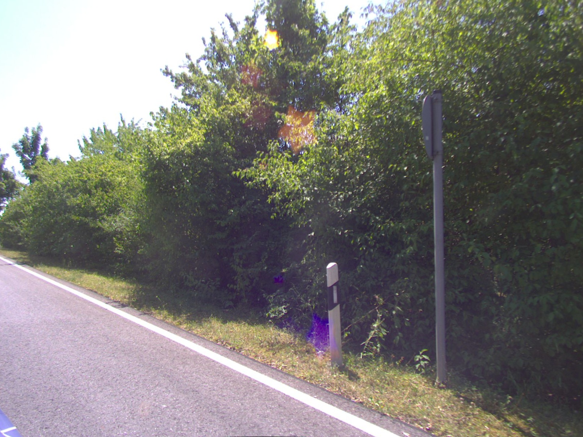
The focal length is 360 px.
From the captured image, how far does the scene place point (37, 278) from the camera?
30.1 feet

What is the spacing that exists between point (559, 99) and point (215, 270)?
285 inches

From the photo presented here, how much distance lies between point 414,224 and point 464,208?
689 mm

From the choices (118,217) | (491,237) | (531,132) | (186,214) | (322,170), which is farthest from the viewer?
(118,217)

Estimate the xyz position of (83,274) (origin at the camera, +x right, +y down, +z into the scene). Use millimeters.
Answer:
(-6061, 1571, 10214)

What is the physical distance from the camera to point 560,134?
3481 mm

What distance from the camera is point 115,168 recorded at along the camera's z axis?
46.2 ft

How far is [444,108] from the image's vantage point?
3.63 meters

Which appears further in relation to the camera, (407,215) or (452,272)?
(407,215)

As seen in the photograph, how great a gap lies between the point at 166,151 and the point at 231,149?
5.09 ft

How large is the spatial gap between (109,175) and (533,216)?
525 inches

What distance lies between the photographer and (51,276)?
9.52 meters

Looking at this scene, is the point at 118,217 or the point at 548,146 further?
the point at 118,217

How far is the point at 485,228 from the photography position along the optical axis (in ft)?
13.3

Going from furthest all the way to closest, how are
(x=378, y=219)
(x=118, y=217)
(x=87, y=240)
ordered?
(x=87, y=240)
(x=118, y=217)
(x=378, y=219)

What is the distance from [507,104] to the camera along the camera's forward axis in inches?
152

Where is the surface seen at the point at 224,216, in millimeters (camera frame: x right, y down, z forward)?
(-1434, -47, 7683)

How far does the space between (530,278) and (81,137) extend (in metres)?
23.0

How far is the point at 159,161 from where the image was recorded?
25.5 ft

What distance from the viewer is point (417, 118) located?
411cm

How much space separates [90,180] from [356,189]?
12.0 m

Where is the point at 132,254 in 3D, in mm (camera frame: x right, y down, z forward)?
(-4751, 1032, 10537)

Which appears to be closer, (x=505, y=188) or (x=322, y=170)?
(x=505, y=188)
